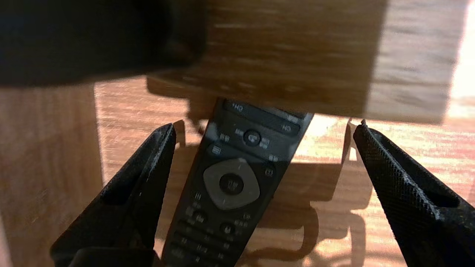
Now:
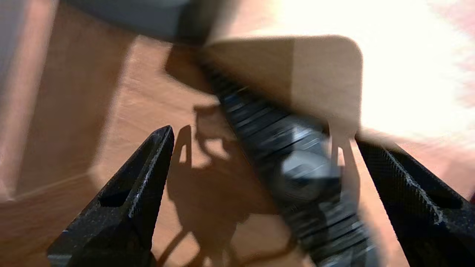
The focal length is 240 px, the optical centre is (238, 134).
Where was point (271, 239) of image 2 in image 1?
[322, 232]
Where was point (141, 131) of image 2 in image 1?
hidden
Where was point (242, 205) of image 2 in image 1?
[278, 207]
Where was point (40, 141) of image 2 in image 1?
[30, 224]
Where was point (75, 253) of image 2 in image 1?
on the gripper
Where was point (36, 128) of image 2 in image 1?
[16, 213]
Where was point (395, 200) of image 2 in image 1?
on the gripper
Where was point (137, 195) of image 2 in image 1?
on the gripper
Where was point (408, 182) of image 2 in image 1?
on the gripper
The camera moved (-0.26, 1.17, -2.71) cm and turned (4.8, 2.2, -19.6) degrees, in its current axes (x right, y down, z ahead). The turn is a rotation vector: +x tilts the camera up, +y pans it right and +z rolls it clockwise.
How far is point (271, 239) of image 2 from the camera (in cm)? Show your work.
Same point in image 1: (322, 232)
Lens distortion: small
Without the rotation = (322, 232) rotated by (-4.8, -2.2, 19.6) degrees = (273, 277)
Disparity in y = 277 - 239 = 38 px
Pixels from centre = 277 - 134 = 143 px
Depth = (focal length * move down - pixels from centre * move ahead) / disparity = (240 * 1.17 - 143 * (-2.71)) / 38 = (280.8 - (-387.53)) / 38 = 668.33 / 38 = 17.6 cm
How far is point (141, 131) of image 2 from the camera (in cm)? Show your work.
Same point in image 1: hidden, so can't triangulate
Depth by eye: about 18.1 cm
